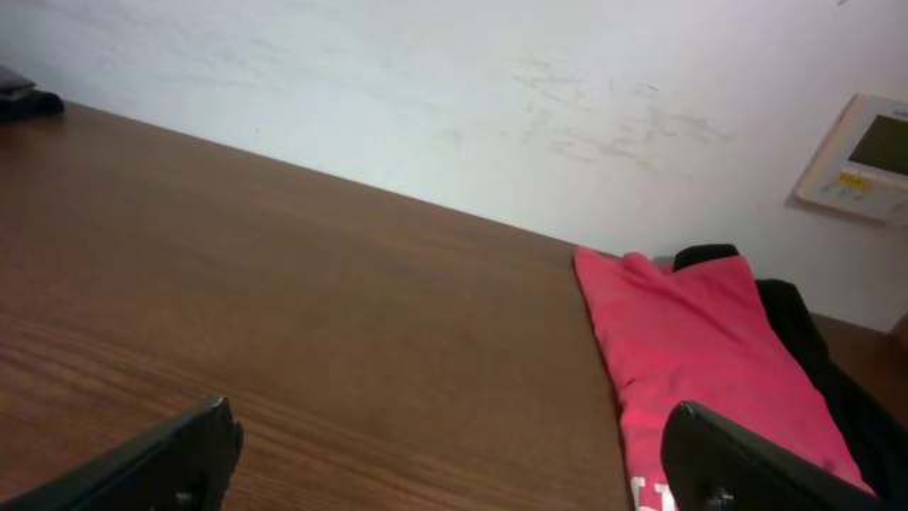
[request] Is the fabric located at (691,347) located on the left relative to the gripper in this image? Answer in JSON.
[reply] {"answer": false}
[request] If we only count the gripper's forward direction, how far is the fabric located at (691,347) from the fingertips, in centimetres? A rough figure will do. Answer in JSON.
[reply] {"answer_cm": 29}
